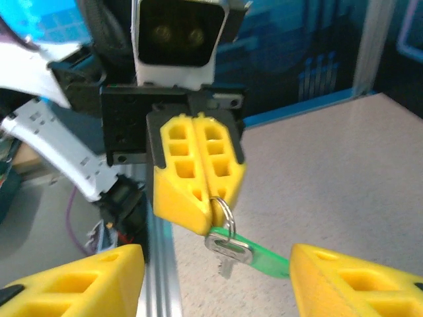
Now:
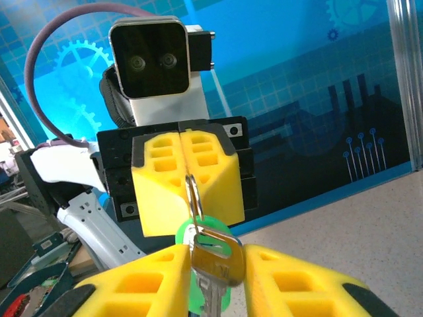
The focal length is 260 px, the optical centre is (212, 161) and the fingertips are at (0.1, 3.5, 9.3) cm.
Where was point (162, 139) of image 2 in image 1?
[177, 125]
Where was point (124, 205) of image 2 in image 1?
[116, 154]
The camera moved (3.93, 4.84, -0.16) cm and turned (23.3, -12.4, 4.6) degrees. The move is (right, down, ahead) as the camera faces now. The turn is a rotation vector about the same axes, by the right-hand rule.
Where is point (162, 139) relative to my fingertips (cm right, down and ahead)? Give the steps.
Same point in image 1: (177, 125)
Lens distortion: small
With the camera's turn undone = (177, 125) rotated by (-23.3, 12.4, -4.6) degrees = (236, 234)
Shift in y = 234 - 139 = 95 px
Pixels from centre = 234 - 161 = 73 px
Depth = (focal length * move down - pixels from centre * move ahead) / shift = (260 * 4.84 - 73 * (-0.16)) / 95 = (1258.4 - (-11.68)) / 95 = 1270.08 / 95 = 13.4 cm
Right of the camera = (x - centre x) * depth / focal length = (162 - 212) * 13.4 / 260 = -2.6 cm
Down from the camera = (y - centre y) * depth / focal length = (139 - 161) * 13.4 / 260 = -1.1 cm
Offset = (right, down, depth) - fingertips = (-2.6, -1.1, 13.4) - (0.1, 3.5, 9.3) = (-2.7, -4.6, 4.1) cm
Would closing now pinch that exact spot? no
